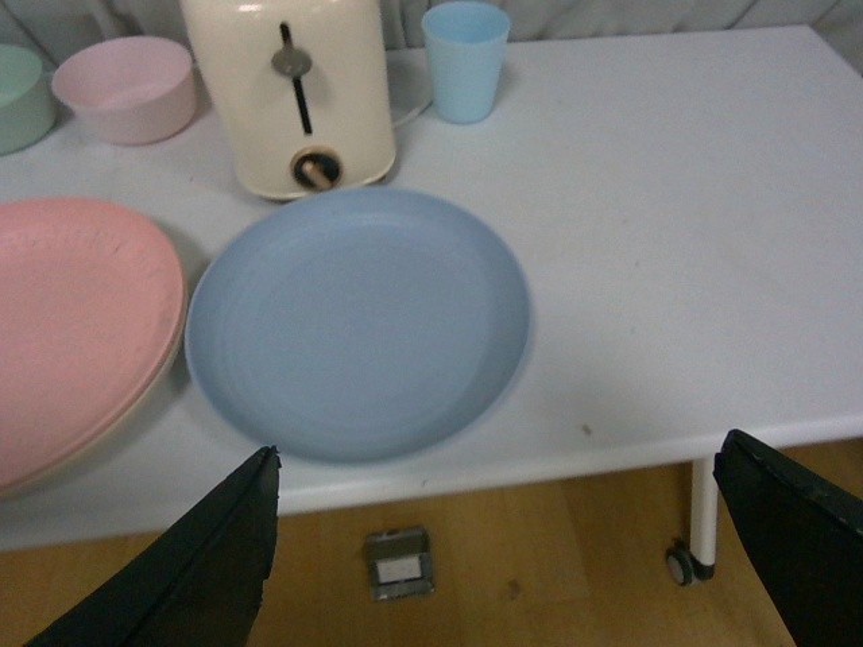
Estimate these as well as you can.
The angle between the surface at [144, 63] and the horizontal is 64 deg.
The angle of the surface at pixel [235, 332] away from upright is 63 deg.
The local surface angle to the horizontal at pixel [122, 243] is 34 deg.
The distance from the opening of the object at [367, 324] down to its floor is 2.4 cm.
